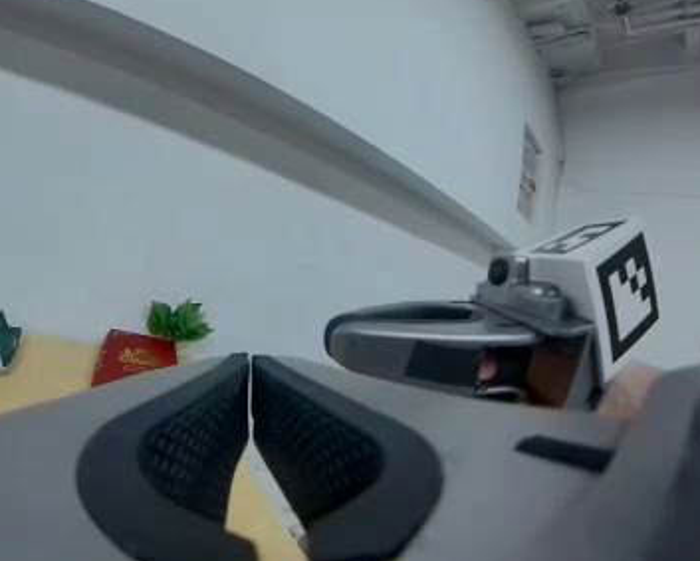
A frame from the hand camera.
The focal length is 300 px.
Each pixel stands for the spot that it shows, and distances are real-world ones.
the spot at [195, 445] to the spot at [24, 8] straight line: 904 millimeters
the spot at [221, 189] to the spot at [355, 238] straight line: 539 millimeters
the spot at [211, 337] to the spot at [486, 26] straight line: 1879 millimeters
